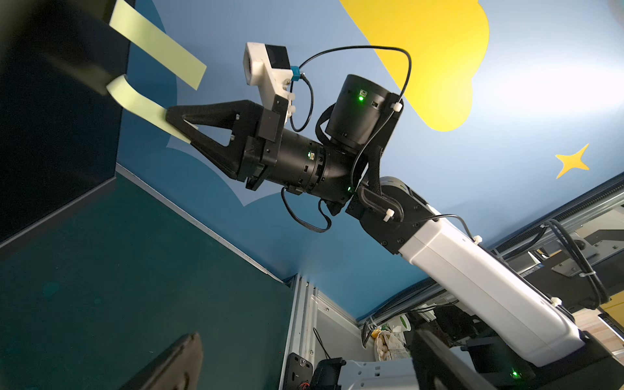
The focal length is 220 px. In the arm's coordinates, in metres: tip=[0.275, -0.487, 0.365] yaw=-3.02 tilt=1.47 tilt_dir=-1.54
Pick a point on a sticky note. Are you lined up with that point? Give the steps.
Sticky note: pixel (135, 101)
Where the gripper would land if it went straight down: below the image
Offset right in the image ≈ -0.151 m
Offset up in the image ≈ 0.153 m
Image right, in the arm's axes = (cos(yaw), sin(yaw)) = (cos(-3.02), sin(-3.02)) = (-0.993, -0.121)
Image up, in the arm's axes = (-sin(yaw), cos(yaw)) = (0.121, -0.993)
Move = offset right × image right + offset up × image up = -0.151 × (-0.993, -0.121) + 0.153 × (0.121, -0.993) = (0.168, -0.134) m
Target = tip + move = (0.275, -0.487) + (0.168, -0.134) = (0.443, -0.621) m
Length of the move = √(0.168² + (-0.134)²) = 0.215 m
Lined up (within 0.02 m)? 0.215 ≥ 0.02, so no
